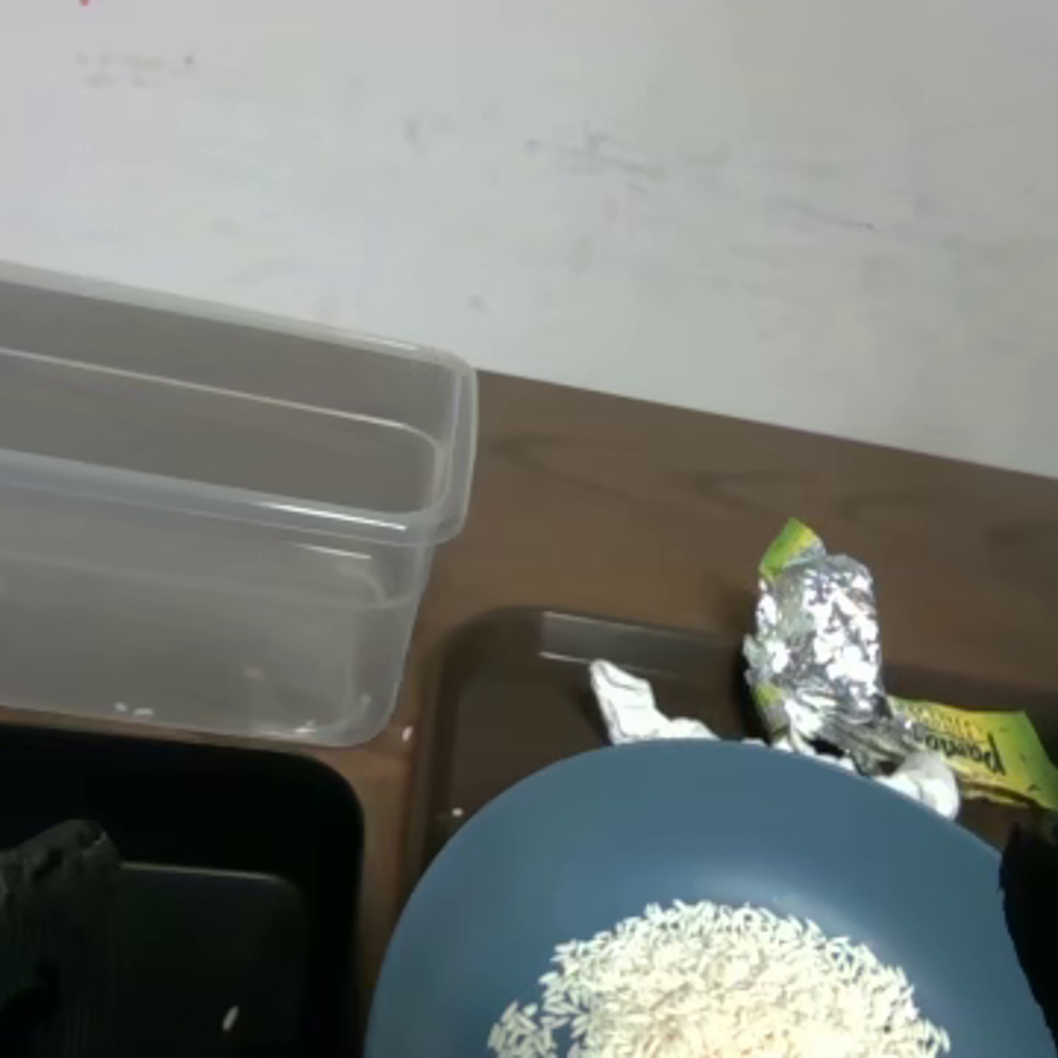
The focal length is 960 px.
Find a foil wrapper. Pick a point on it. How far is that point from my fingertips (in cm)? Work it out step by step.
Where the fingertips would meet: at (551, 869), depth ≈ 9.5 cm
Foil wrapper: at (818, 677), depth ≈ 36.1 cm
Ahead = object depth - fingertip depth = 36.1 - 9.5 = 26.6 cm
Right of the fingertips ≈ 9.8 cm
Down from the fingertips ≈ 2.1 cm
Distance = sqrt(ahead^2 + right^2 + down^2) = sqrt(26.6^2 + 9.8^2 + 2.1^2) = 28.4 cm
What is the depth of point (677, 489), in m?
0.544
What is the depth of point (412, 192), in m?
0.556
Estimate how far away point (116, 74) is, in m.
0.514
